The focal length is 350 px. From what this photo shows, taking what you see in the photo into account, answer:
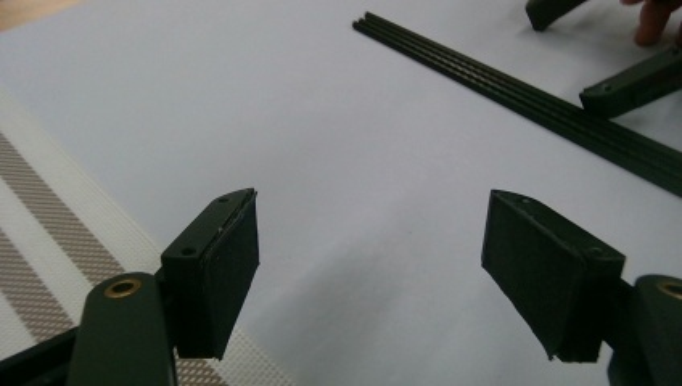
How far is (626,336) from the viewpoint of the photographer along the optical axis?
0.061 metres

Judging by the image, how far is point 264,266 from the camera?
0.452 ft

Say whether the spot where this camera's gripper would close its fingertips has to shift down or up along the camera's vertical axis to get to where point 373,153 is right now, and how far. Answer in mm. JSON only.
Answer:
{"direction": "up", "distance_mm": 27}

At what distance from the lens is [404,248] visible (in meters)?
0.143

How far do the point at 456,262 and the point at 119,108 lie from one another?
0.601 ft

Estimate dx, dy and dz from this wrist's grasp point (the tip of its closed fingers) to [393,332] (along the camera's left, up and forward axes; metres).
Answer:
(-0.009, -0.043, 0.012)

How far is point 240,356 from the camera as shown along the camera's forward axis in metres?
0.119

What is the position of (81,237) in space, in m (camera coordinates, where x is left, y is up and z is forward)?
(0.107, -0.018, 0.142)

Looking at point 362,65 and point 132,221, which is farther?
point 362,65

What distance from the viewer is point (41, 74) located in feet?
0.642

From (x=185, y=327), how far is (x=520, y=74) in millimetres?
218

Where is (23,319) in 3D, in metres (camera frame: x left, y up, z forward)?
(0.114, -0.045, 0.125)

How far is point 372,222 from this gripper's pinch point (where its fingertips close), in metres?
0.036

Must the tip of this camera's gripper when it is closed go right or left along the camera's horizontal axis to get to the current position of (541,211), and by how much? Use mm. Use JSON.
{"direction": "right", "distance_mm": 39}

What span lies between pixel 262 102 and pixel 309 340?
12.3 cm

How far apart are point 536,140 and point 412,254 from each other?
9.5 centimetres

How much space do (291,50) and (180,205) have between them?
0.382ft

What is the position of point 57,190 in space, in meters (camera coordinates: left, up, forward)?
(0.127, 0.001, 0.154)

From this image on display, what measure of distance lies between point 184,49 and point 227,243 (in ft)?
0.589

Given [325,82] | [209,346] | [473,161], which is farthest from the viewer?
[325,82]

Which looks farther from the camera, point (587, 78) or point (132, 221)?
point (587, 78)

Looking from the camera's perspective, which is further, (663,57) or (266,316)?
(663,57)

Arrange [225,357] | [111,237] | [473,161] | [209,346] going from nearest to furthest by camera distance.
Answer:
[209,346] → [225,357] → [111,237] → [473,161]

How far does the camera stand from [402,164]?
16.7cm

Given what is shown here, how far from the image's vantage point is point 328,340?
0.404 ft

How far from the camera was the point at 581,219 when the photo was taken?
15.3 centimetres

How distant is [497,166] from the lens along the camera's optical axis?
0.168m
